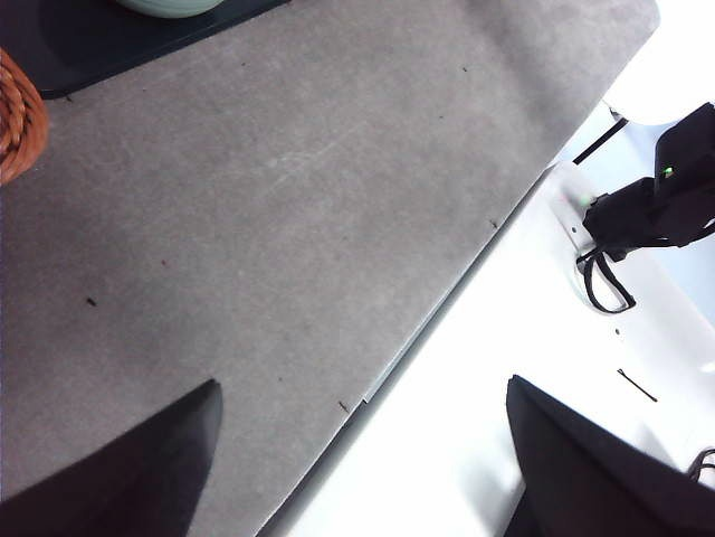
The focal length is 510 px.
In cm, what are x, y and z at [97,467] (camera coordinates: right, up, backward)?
(-4.3, -3.2, -8.3)

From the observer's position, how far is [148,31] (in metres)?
0.330

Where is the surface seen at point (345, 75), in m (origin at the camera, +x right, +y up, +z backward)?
(-0.016, 0.157, -0.414)

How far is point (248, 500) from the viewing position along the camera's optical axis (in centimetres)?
28.1

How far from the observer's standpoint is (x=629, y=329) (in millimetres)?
504

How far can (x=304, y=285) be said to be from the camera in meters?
0.338

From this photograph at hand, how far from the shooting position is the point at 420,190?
0.419m

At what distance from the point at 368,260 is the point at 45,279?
0.652 feet

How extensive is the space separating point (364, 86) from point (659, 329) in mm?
389

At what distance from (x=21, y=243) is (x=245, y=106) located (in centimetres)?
16.5

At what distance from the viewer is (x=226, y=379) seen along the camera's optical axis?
295mm

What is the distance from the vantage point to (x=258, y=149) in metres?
0.351

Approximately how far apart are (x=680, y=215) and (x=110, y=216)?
1.394 feet

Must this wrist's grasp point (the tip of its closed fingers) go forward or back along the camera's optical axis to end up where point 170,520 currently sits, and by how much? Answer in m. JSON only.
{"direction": "back", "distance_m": 0.027}

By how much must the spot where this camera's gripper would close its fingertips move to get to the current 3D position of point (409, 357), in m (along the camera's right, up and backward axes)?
(0.030, -0.034, -0.242)

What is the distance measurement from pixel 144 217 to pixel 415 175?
0.215 metres

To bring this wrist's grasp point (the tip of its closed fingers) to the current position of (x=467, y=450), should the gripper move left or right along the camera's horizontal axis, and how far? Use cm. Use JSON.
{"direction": "right", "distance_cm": 7.1}

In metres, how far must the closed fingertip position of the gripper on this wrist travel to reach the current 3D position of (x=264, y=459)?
0.196

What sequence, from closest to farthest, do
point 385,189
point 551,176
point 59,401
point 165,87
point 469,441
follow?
1. point 59,401
2. point 165,87
3. point 469,441
4. point 385,189
5. point 551,176

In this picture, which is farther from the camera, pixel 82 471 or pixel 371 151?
pixel 371 151

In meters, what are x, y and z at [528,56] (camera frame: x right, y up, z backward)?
(0.179, 0.234, -0.562)

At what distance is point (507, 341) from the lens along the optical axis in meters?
0.416

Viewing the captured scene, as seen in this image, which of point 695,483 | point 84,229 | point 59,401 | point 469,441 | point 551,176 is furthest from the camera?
point 551,176

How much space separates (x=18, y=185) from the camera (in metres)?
0.270

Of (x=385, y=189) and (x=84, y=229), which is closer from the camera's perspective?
(x=84, y=229)

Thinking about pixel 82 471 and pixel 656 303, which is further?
pixel 656 303

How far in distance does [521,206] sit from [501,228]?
0.040 meters
